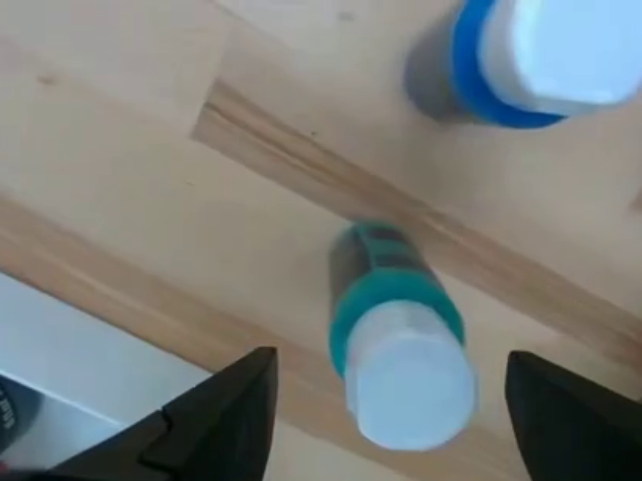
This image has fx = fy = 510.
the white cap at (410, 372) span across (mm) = 27
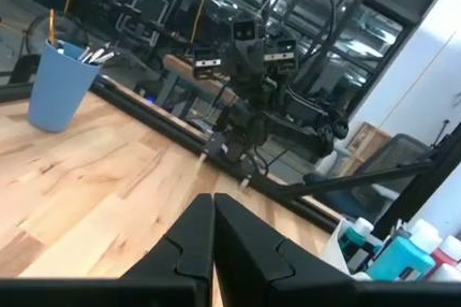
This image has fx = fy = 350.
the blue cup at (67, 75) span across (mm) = 69
